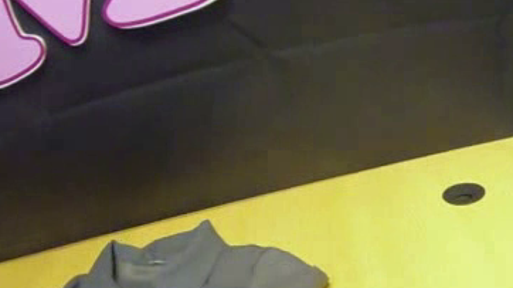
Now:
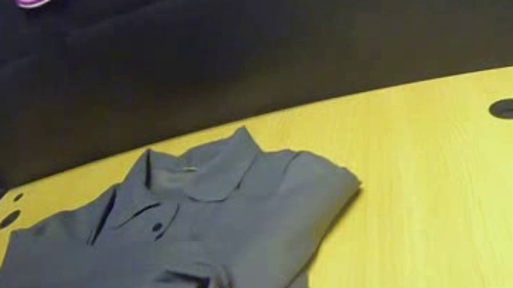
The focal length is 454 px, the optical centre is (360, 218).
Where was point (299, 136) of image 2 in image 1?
[263, 230]
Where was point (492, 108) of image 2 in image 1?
[445, 194]
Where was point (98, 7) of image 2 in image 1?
[62, 93]
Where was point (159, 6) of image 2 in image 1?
[122, 95]
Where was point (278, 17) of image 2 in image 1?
[237, 108]
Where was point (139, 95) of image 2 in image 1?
[101, 182]
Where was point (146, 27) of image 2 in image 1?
[109, 115]
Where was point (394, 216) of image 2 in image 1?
out of view
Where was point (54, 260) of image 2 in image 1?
out of view
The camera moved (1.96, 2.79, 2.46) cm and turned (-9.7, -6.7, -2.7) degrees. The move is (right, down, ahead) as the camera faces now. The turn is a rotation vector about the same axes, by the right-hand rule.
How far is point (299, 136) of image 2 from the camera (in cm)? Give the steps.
Match in image 1: (263, 230)
Lens distortion: too large to triangulate
Estimated depth ~ 61.3 cm
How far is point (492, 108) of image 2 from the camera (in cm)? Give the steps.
Match in image 1: (445, 194)
Lens distortion: too large to triangulate
Estimated depth ~ 55.4 cm
